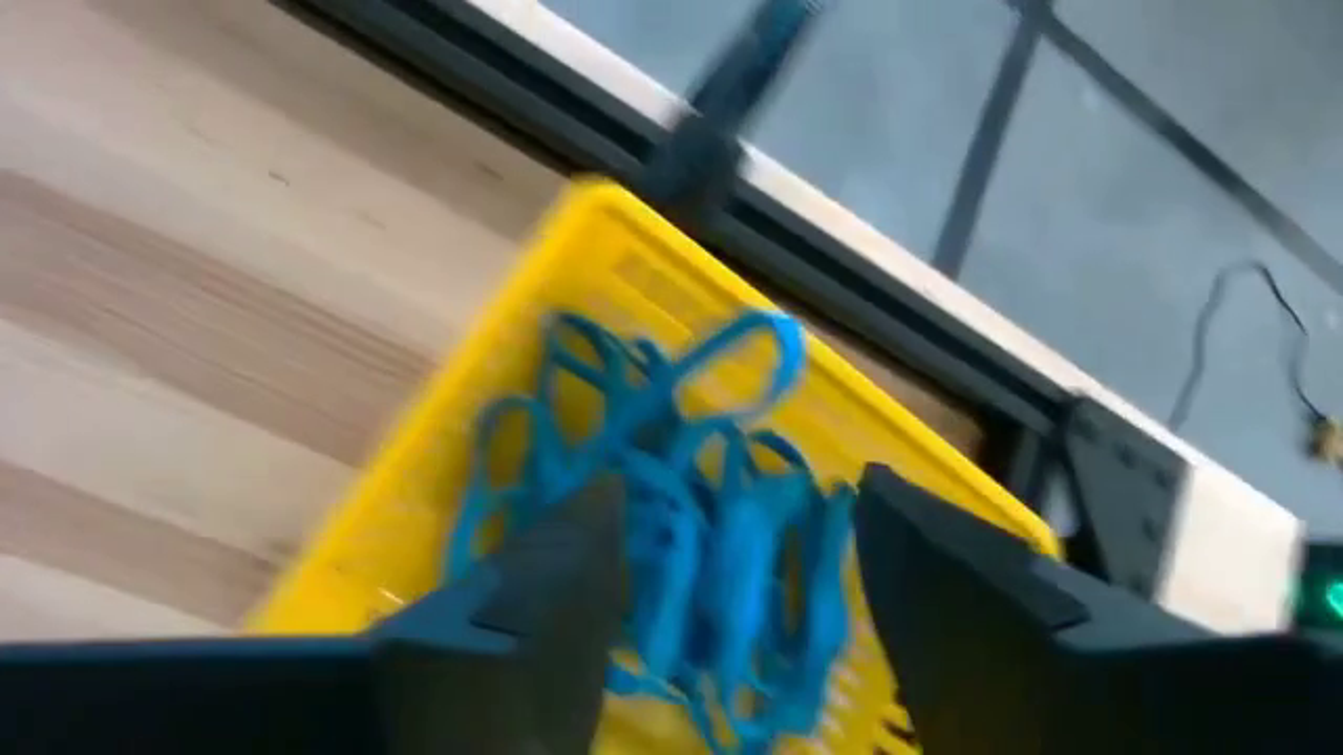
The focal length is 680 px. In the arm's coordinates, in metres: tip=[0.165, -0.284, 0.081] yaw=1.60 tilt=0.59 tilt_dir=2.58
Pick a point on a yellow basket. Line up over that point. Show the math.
Yellow basket: pixel (401, 527)
Going straight down, the gripper lands at: (643, 483)
Gap right in the picture ≈ -0.053 m
Gap up in the picture ≈ -0.011 m
Picture right, in the arm's axes = (cos(yaw), sin(yaw)) = (cos(1.60), sin(1.60)) = (-0.029, 1.000)
Picture up, in the arm's axes = (-sin(yaw), cos(yaw)) = (-1.000, -0.029)
Move = gap right × picture right + gap up × picture up = -0.053 × (-0.029, 1.000) + (-0.011) × (-1.000, -0.029) = (0.013, -0.053) m
Target = tip + move = (0.165, -0.284) + (0.013, -0.053) = (0.178, -0.337) m
Distance to move = √(0.013² + (-0.053)²) = 0.055 m
Already lined up (within 0.02 m)? 0.055 ≥ 0.02, so no
